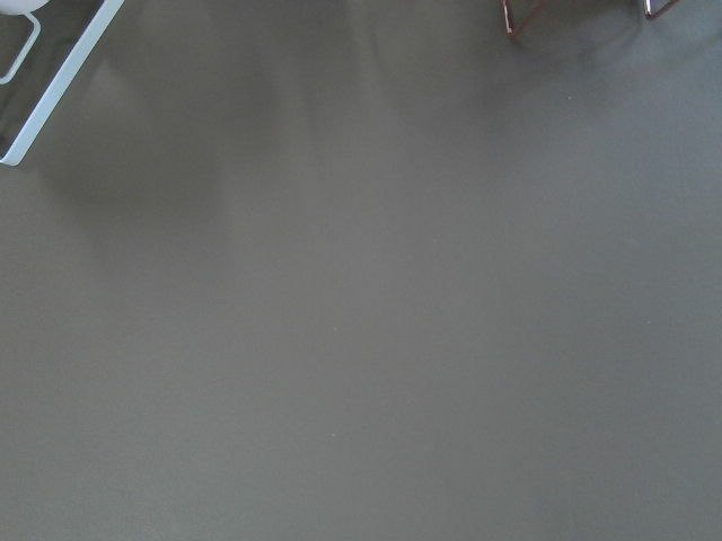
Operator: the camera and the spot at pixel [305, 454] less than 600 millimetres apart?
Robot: yes
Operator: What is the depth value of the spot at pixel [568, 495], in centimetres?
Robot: about 34.4 centimetres
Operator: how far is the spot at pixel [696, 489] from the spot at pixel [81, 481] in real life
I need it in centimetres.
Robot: about 40.6 centimetres
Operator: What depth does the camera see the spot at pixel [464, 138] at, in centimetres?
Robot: about 33.9 centimetres
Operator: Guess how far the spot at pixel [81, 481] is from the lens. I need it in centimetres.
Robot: about 34.7 centimetres
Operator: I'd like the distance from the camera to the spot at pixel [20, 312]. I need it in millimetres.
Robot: about 343 millimetres
